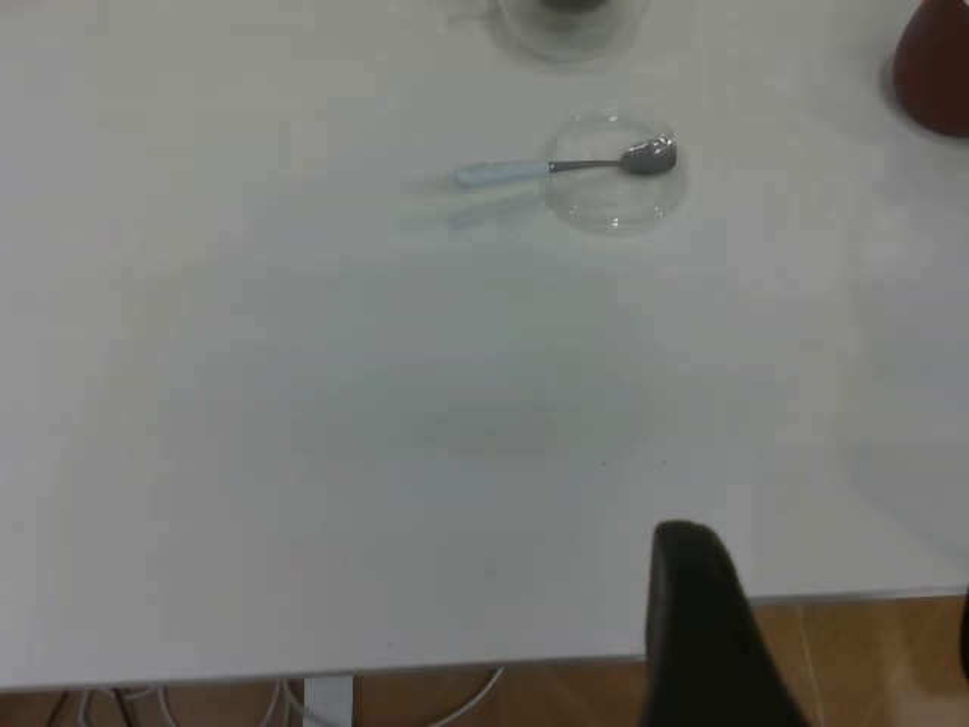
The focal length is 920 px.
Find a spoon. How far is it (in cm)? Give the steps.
Pixel: (651, 158)
Endpoints: (457, 184), (676, 153)
Size in pixels = √((676 − 457)² + (184 − 153)²) = 221 px
Actual size ≈ 13.3 cm
Depth = focal length × actual size ÷ size in pixels = 920 × 13.3 ÷ 221 = 55.4 cm
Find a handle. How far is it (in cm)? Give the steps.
Pixel: (473, 174)
Endpoints: (453, 177), (548, 169)
Size in pixels = √((548 − 453)² + (177 − 169)²) = 95 px
Actual size ≈ 5.8 cm
Depth = focal length × actual size ÷ size in pixels = 920 × 5.8 ÷ 95 = 56.2 cm
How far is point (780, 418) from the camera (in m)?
0.495
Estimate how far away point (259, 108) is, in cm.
58.3
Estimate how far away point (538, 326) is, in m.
0.519
